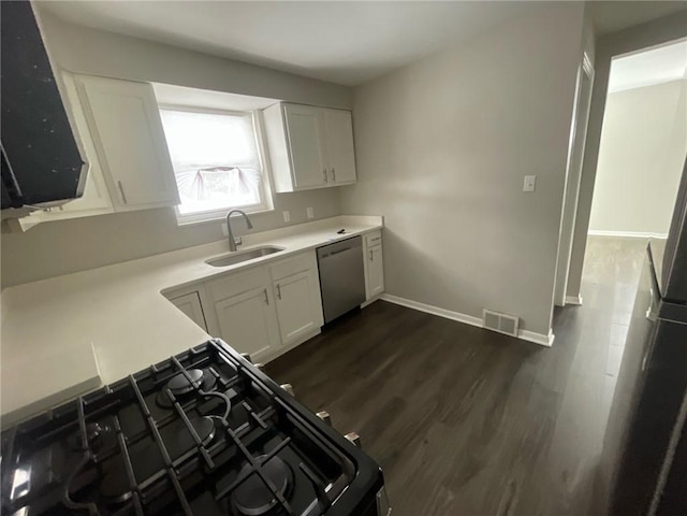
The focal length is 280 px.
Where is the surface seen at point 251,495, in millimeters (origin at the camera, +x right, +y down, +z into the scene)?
(-164, 423, 502)

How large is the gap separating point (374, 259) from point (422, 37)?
6.41 feet

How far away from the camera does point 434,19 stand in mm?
1862

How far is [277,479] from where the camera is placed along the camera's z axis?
0.52 m

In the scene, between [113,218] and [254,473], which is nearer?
[254,473]

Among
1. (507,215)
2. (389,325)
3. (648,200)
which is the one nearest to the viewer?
(507,215)

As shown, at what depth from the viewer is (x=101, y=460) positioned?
590mm

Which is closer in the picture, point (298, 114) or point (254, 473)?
point (254, 473)

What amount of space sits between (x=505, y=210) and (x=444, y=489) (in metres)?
1.92

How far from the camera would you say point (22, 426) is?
0.67 meters

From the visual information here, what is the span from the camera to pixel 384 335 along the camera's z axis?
2562 mm

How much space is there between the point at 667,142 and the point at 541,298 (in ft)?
14.9

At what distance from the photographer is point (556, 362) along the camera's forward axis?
2.04 m

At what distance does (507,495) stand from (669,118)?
5.97 metres

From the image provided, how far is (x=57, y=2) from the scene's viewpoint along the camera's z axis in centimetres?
140

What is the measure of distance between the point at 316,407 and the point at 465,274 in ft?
5.66

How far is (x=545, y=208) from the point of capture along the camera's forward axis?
2.05 metres

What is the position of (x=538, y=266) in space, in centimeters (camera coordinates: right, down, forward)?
(150, 6, 217)

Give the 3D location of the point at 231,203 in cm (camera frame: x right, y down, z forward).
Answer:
(-105, -51, 264)

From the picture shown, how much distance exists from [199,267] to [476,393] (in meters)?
2.08

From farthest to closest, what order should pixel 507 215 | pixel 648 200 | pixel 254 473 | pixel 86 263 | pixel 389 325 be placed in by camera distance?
pixel 648 200, pixel 389 325, pixel 507 215, pixel 86 263, pixel 254 473

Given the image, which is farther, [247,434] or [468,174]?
[468,174]

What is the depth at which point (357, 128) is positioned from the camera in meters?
3.07
